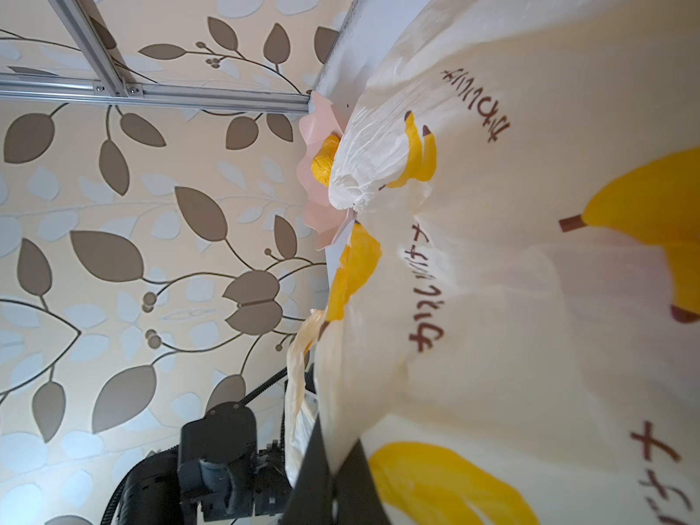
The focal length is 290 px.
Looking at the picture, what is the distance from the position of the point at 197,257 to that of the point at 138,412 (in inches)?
13.99

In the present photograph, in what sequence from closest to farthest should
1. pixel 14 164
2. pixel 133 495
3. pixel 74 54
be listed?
pixel 133 495
pixel 74 54
pixel 14 164

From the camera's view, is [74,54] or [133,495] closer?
[133,495]

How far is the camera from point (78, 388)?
60.1cm

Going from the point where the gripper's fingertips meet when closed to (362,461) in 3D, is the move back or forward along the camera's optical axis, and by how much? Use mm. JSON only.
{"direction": "back", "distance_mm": 20}

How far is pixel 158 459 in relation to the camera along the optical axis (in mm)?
272

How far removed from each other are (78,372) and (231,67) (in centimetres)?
71.4

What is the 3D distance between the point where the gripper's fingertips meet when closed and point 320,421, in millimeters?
13

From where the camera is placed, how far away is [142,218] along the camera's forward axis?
26.25 inches

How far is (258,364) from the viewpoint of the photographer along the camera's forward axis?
76.2 cm

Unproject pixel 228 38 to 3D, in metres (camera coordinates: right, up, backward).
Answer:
(-0.242, 0.413, -0.559)

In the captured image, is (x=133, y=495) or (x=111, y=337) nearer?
(x=133, y=495)

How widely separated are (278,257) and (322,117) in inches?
14.93

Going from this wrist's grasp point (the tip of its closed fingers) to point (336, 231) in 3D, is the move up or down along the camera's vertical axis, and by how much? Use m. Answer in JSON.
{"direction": "up", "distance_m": 0.106}

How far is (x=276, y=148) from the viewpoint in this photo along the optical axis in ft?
2.667

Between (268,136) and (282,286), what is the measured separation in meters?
0.395

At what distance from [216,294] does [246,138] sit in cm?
40.0

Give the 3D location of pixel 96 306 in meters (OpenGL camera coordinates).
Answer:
(-0.569, -0.092, -0.621)

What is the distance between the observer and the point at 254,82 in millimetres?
706

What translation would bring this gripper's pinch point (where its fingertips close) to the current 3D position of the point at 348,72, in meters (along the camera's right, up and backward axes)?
(0.001, 0.382, -0.452)

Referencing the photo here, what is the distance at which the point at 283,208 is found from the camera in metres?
0.811

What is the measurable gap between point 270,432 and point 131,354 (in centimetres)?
38.6

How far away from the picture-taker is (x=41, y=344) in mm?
578

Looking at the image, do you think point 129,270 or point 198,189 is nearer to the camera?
point 129,270

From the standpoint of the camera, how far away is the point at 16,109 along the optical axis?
0.580m

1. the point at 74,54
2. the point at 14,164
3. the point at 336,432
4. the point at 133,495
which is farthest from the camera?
the point at 14,164

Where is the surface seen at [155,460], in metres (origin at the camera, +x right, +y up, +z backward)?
(-0.185, -0.176, -0.270)
